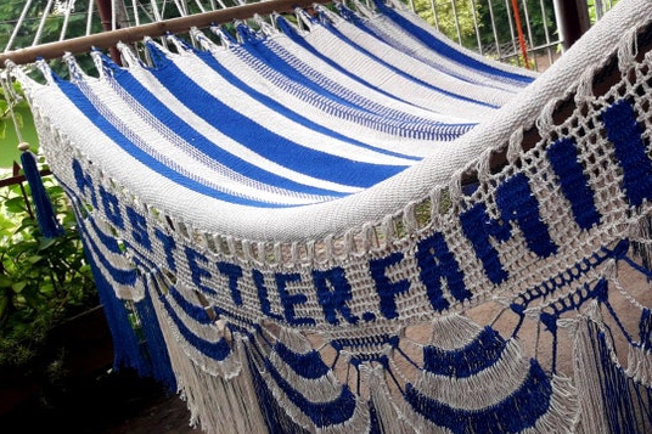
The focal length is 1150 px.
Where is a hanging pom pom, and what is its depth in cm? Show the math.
Location: (39, 195)
Edge pixels: (22, 142), (54, 236)
Size in pixels = sqrt((54 - 22)^2 + (236 - 142)^2) = 99 px
Physical size ≈ 22.2 cm
Distance from the camera = focal length * physical size / size in pixels = 1150 * 22.2 / 99 = 257.9 cm
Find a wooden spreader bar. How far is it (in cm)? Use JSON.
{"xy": [184, 24], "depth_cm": 268.3}
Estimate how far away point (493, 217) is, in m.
1.57
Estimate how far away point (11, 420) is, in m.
2.96
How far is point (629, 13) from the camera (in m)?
1.42
